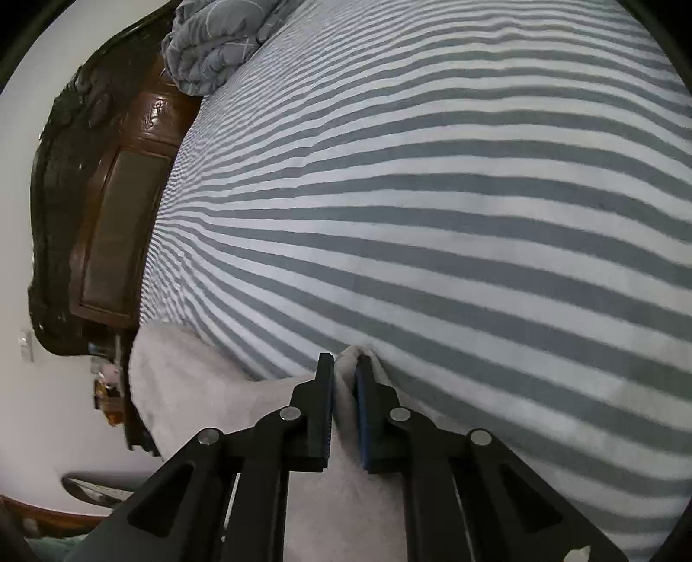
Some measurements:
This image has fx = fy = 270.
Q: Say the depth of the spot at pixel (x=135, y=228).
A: Its depth is about 752 millimetres.
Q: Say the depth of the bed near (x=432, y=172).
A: Its depth is about 109 millimetres.
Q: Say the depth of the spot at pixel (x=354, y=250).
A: Its depth is about 139 millimetres.
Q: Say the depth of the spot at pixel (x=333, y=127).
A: Its depth is about 166 millimetres.
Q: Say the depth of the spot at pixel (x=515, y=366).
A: Its depth is about 82 millimetres.
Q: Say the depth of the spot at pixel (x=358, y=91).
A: Its depth is about 154 millimetres.
